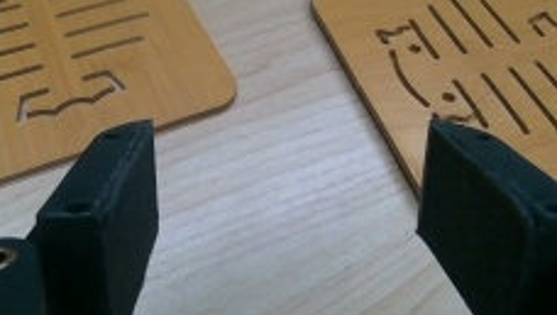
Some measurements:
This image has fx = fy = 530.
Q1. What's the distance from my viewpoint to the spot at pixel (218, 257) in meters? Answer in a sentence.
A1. Its depth is about 0.192 meters.

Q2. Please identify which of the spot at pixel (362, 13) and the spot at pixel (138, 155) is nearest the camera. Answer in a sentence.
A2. That's the spot at pixel (138, 155).

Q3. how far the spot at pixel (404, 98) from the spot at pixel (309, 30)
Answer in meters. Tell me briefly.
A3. Best guess: 0.061 meters.

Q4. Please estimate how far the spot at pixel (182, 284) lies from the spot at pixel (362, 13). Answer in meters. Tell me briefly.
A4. Best guess: 0.162 meters.

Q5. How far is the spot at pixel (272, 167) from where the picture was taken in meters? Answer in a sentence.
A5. The camera is 0.217 meters from the spot at pixel (272, 167).

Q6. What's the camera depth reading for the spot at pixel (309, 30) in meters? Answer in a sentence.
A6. It's 0.264 meters away.

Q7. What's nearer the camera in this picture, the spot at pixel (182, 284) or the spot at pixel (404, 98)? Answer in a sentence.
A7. That's the spot at pixel (182, 284).

